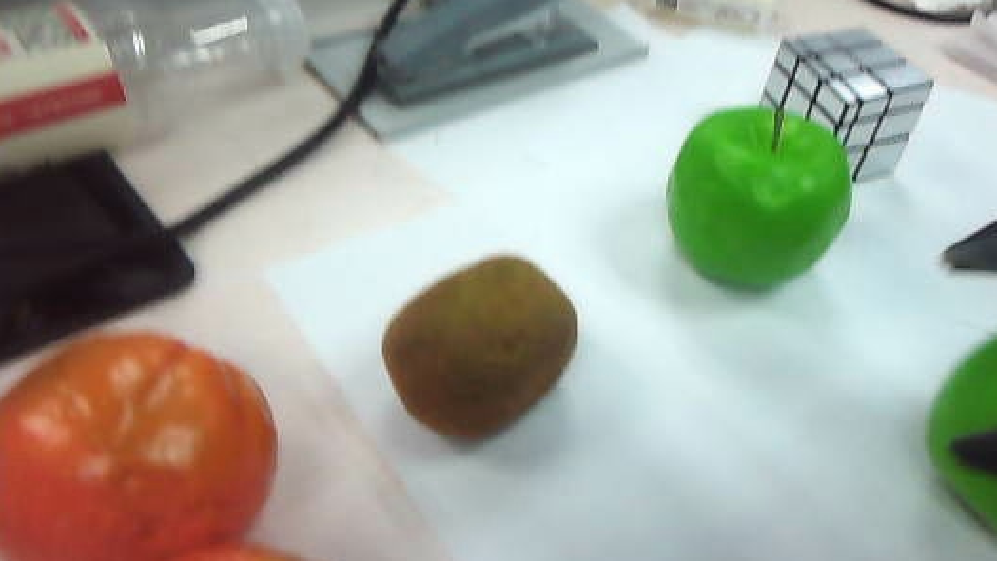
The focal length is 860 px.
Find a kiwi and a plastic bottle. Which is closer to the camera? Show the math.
Kiwi: at (478, 345), depth: about 28.8 cm
Plastic bottle: at (117, 52), depth: about 36.2 cm
Compare the depths: 28.8 < 36.2
Closer to the camera: kiwi
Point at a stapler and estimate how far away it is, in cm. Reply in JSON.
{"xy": [486, 12], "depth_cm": 44.8}
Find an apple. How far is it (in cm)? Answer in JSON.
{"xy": [758, 196], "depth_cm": 34.4}
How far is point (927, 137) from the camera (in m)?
0.504
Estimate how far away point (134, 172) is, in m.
0.386
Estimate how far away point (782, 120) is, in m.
0.370
